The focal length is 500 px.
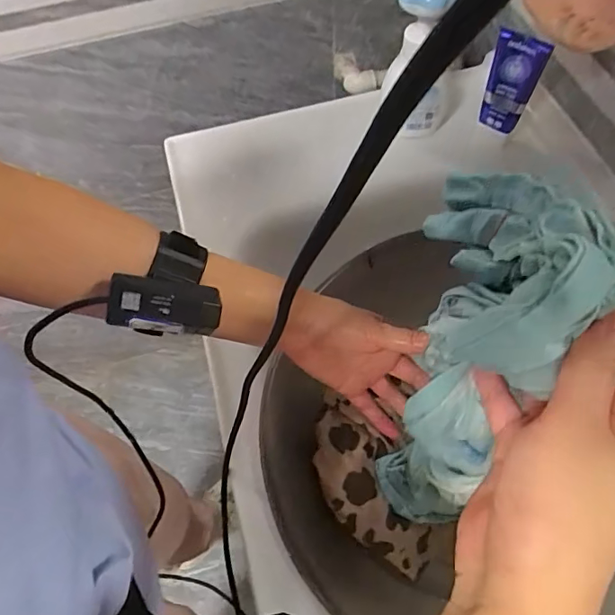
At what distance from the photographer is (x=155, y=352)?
1484 millimetres

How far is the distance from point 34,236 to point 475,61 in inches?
28.82

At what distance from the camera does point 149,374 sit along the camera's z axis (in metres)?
1.461

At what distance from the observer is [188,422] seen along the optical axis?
4.485ft

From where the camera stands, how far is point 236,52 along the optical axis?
81.5cm

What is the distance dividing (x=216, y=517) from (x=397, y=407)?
82.6 centimetres

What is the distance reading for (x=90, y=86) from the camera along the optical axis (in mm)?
797

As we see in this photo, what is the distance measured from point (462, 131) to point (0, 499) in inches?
26.28

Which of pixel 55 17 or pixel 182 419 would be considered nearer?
pixel 55 17

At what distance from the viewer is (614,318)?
195mm

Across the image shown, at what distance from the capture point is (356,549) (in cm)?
48.1

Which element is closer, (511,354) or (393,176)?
(511,354)

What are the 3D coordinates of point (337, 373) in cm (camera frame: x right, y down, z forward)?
(2.5, 5.6, 42.0)

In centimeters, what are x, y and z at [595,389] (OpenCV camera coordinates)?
(10.9, 3.1, 18.9)

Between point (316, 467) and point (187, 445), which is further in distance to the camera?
point (187, 445)

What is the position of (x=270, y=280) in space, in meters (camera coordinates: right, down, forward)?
(-0.029, -0.021, 0.391)

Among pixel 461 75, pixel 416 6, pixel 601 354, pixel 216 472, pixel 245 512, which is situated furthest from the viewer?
pixel 216 472

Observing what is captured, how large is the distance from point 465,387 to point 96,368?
1367mm

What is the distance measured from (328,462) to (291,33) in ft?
2.223

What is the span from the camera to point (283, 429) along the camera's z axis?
20.63 inches

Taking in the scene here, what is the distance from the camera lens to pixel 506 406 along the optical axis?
0.254 m

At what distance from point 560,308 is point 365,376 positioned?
0.247 meters

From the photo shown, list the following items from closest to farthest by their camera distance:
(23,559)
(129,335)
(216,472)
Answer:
1. (23,559)
2. (216,472)
3. (129,335)
